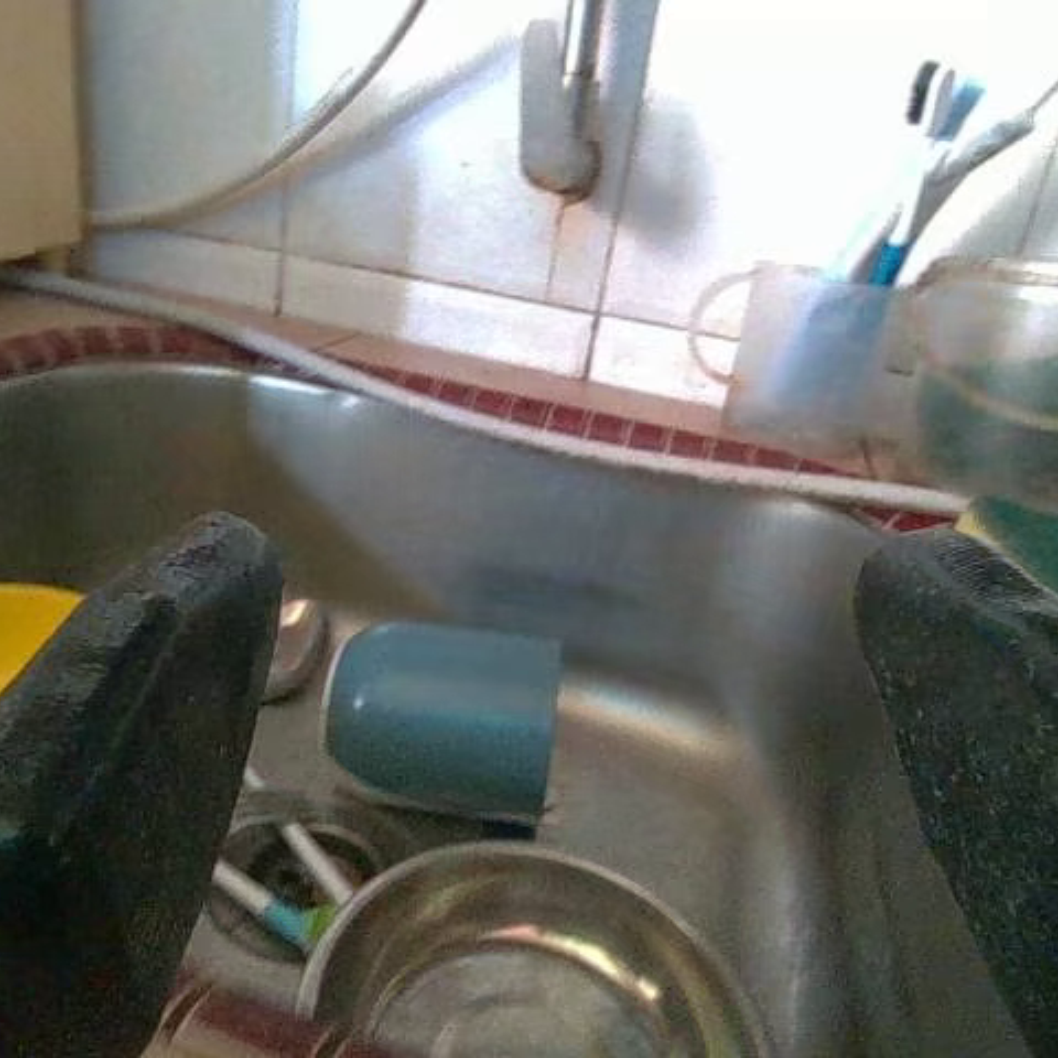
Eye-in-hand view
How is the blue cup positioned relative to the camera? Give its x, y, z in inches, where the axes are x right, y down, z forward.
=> (-0.8, 3.1, 13.9)
